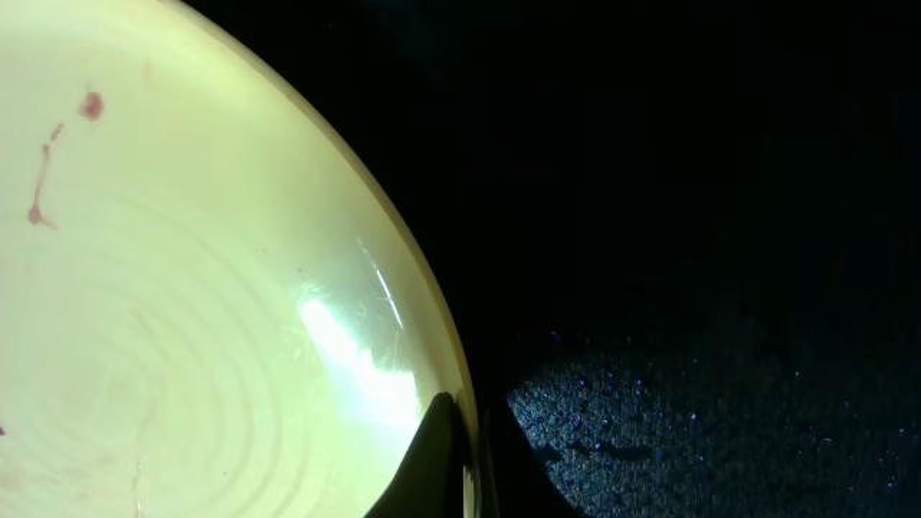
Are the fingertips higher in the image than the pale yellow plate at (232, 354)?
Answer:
No.
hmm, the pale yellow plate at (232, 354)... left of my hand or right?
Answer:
Left!
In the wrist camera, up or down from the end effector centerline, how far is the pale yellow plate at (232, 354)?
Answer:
Just 1.0cm up.
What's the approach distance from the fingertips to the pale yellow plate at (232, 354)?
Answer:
Around 1.1cm forward.
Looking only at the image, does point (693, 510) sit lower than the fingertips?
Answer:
Yes.
